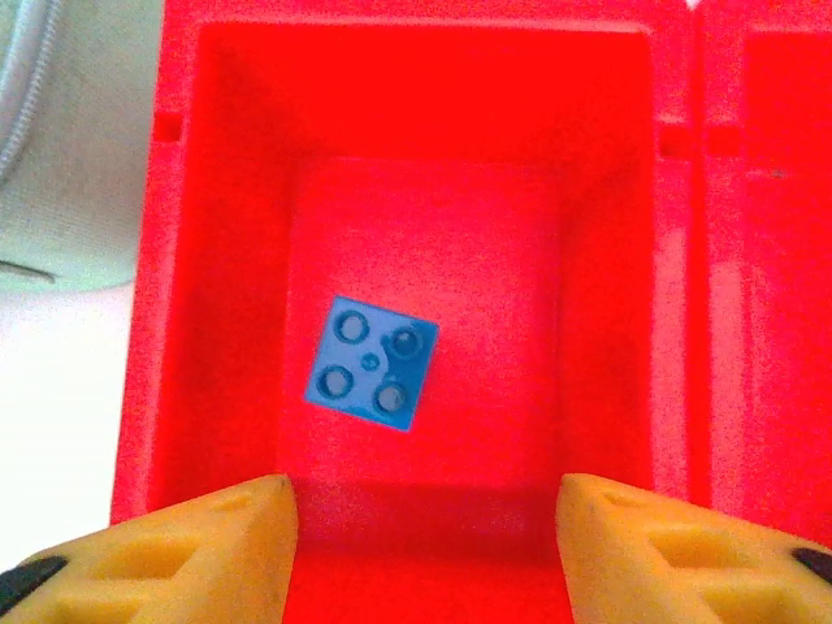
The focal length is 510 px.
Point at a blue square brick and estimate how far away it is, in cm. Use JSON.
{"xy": [377, 350], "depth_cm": 14.6}
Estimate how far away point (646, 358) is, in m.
0.11
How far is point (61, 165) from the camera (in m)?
0.13
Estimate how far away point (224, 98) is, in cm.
12.5
